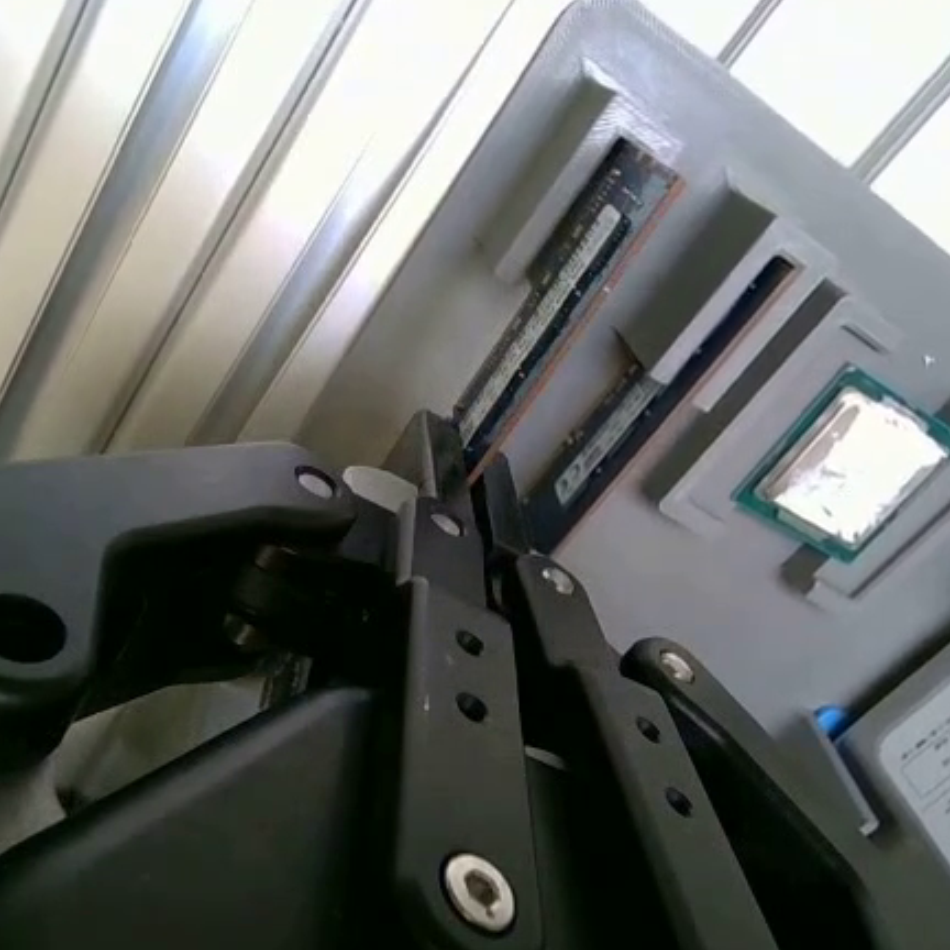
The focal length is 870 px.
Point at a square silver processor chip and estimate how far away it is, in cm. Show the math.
Pixel: (869, 451)
Opposite edges: (803, 525), (907, 409)
Span in the image = sqrt((907 - 803)^2 + (525 - 409)^2) = 156 px
Physical span: about 3.2 cm
Depth = focal length * physical span / span in the image = 870 * 3.2 / 156 = 17.8 cm
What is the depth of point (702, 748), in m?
0.106
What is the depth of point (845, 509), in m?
0.194
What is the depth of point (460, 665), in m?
0.088
